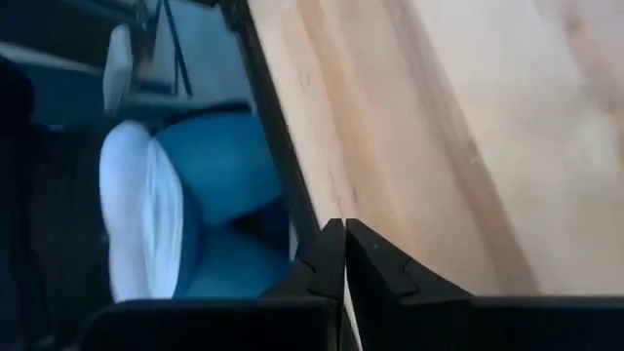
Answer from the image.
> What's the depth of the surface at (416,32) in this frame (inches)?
5.5in
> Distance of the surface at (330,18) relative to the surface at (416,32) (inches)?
2.2in
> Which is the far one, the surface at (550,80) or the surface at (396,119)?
The surface at (396,119)
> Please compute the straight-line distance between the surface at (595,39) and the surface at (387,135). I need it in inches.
3.2in
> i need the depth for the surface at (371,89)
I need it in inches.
6.2in
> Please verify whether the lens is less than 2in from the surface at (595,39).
No
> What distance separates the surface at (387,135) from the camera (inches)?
6.1in
